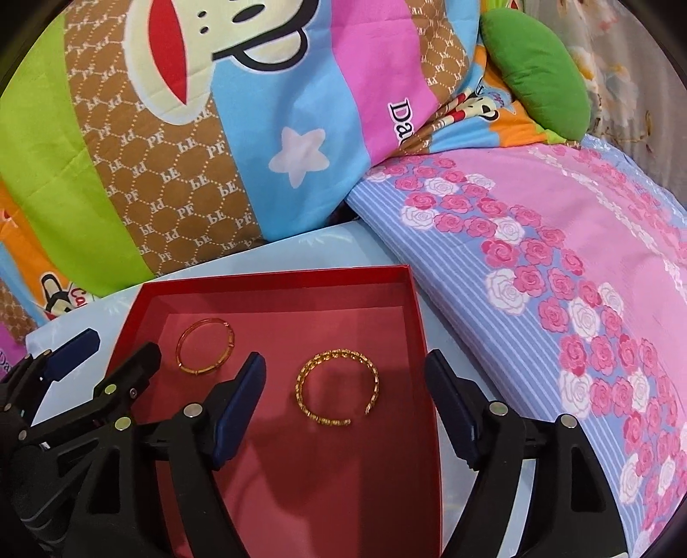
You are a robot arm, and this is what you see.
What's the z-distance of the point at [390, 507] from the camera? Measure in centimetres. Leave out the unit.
12.2
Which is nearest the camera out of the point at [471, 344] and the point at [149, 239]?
point at [471, 344]
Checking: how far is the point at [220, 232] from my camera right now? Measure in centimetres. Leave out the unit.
23.9
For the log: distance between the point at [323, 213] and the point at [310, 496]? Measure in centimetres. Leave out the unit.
26.2
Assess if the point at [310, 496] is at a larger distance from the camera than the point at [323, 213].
no
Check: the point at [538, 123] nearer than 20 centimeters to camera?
no
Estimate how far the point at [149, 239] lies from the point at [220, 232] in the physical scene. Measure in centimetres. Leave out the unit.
8.2
